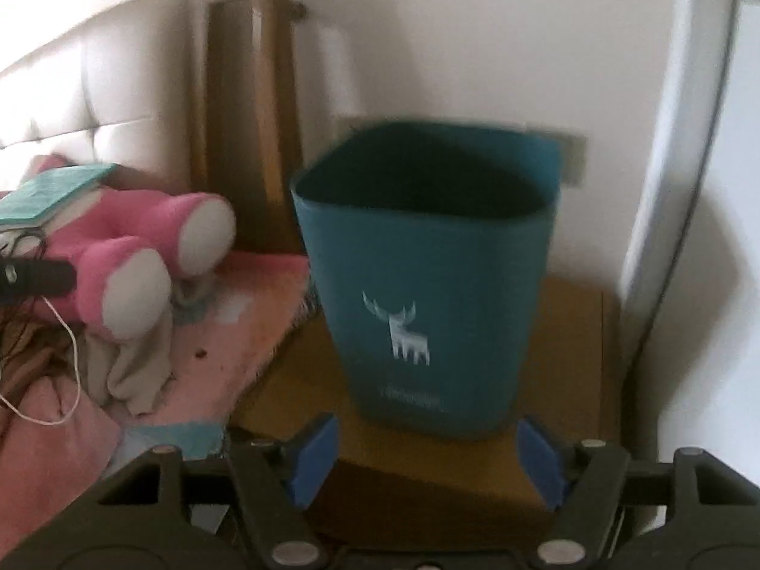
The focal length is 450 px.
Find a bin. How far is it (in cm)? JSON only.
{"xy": [427, 224], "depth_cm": 29.6}
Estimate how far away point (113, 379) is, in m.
0.470
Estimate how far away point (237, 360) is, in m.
0.577
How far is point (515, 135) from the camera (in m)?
0.441
